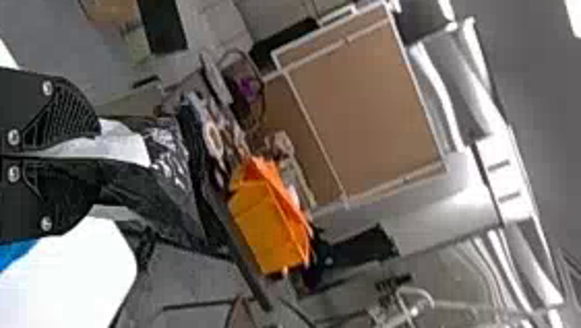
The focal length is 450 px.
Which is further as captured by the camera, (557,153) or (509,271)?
(509,271)

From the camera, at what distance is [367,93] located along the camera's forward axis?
353.6cm

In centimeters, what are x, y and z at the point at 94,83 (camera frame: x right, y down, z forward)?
(-119.3, -49.0, 259.9)

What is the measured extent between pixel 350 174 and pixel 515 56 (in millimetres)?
1756

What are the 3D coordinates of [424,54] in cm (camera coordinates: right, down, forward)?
(116.1, -96.4, 404.5)

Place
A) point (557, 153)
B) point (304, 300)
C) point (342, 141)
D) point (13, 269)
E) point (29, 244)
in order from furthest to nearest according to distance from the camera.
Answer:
1. point (304, 300)
2. point (557, 153)
3. point (342, 141)
4. point (13, 269)
5. point (29, 244)

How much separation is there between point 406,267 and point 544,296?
4.987 ft

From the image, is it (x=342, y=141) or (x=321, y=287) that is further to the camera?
(x=321, y=287)

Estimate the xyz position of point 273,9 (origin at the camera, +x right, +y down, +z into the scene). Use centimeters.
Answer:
(-22.5, -200.0, 573.5)

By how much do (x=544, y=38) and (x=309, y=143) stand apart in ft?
6.101

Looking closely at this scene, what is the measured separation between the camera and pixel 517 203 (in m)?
4.486

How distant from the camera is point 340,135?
363.6cm

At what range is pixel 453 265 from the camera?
496.8 cm

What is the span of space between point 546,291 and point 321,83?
3549 mm

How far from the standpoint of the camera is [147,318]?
2.076 meters

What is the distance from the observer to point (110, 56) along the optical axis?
9.712 ft

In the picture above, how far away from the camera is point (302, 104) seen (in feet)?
11.651

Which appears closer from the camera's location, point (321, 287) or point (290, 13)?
point (321, 287)

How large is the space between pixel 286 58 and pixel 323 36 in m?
0.324

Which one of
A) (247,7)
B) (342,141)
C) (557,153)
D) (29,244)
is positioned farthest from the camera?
(247,7)

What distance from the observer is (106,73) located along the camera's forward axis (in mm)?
2806

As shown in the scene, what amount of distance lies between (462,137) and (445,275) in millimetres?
1593

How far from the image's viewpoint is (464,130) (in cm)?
427.1
